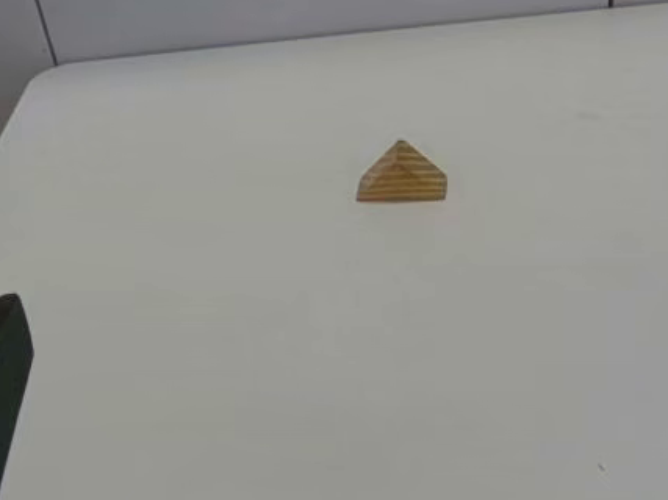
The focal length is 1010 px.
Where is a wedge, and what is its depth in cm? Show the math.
Pixel: (404, 175)
Opposite edges: (366, 171), (443, 171)
Size in pixels = 443 − 366 = 77 px
Physical size ≈ 4.1 cm
Distance from the camera = focal length × physical size / size in pixels = 1010 × 4.1 / 77 = 53.8 cm
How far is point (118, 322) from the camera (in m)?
0.486
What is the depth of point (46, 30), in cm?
72.1
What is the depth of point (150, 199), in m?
0.566
